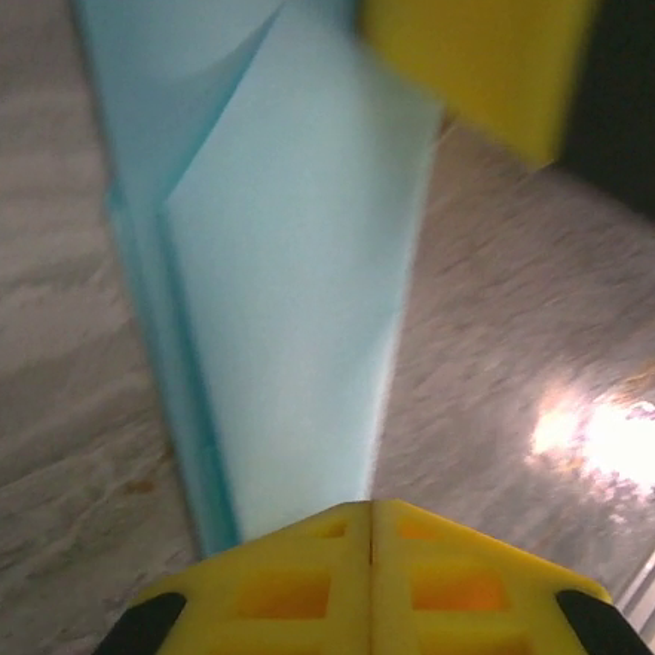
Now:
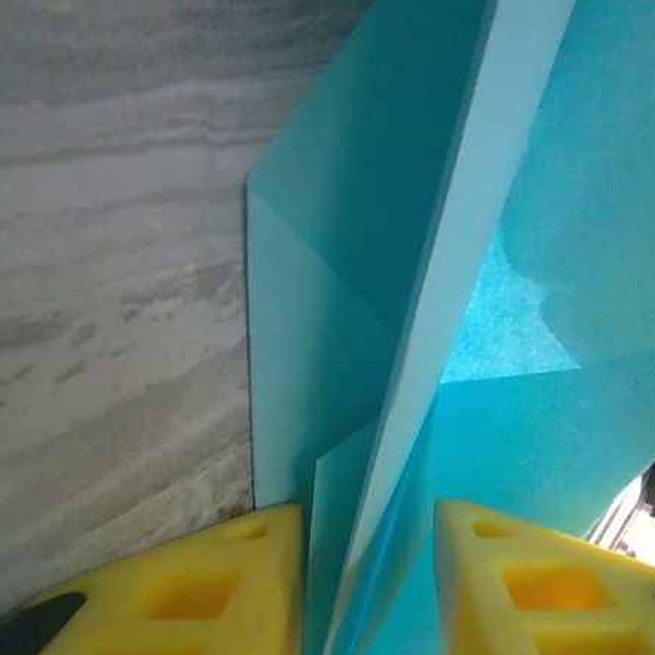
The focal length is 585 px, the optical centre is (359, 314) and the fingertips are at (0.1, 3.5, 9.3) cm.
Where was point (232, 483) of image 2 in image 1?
[136, 460]
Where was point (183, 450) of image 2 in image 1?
[74, 425]
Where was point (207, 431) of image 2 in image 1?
[99, 409]
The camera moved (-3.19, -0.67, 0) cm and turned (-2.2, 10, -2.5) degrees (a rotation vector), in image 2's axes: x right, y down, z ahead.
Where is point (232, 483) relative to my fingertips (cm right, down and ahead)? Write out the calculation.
Same point in image 1: (136, 460)
Lens distortion: small
With the camera's turn undone = (136, 460) rotated by (2.2, -10, 2.5) degrees = (6, 435)
Parallax in x = 6 − 232 = -226 px
Pixels from centre = 6 − 359 = -353 px
Depth = (focal length × move right − pixels from centre × move ahead) ÷ parallax = (585 × (-3.19) − (-353) × 0) ÷ (-226) = (-1866.15 − 0) ÷ (-226) = -1866.15 ÷ (-226) = 8.3 cm
Right of the camera = (x − centre x) × depth ÷ focal length = (232 − 359) × 8.3 ÷ 585 = -1.8 cm
Down from the camera = (y − centre y) × depth ÷ focal length = (483 − 314) × 8.3 ÷ 585 = 2.4 cm
From the fingertips = (right, down, depth) − fingertips = (-1.8, 2.4, 8.3) − (0.1, 3.5, 9.3) = (-1.9, -1.1, -1.0) cm
Between the fingers? maybe
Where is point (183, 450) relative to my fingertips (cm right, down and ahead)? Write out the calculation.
Same point in image 1: (74, 425)
Lens distortion: small
With the camera's turn undone = (74, 425) rotated by (2.2, -10, 2.5) degrees = (-68, 397)
Parallax in x = -68 − 183 = -251 px
Pixels from centre = -68 − 359 = -427 px
Depth = (focal length × move right − pixels from centre × move ahead) ÷ parallax = (585 × (-3.19) − (-427) × 0) ÷ (-251) = (-1866.15 − 0) ÷ (-251) = -1866.15 ÷ (-251) = 7.4 cm
Right of the camera = (x − centre x) × depth ÷ focal length = (183 − 359) × 7.4 ÷ 585 = -2.2 cm
Down from the camera = (y − centre y) × depth ÷ focal length = (450 − 314) × 7.4 ÷ 585 = 1.7 cm
From the fingertips = (right, down, depth) − fingertips = (-2.2, 1.7, 7.4) − (0.1, 3.5, 9.3) = (-2.3, -1.8, -1.9) cm
Between the fingers? no
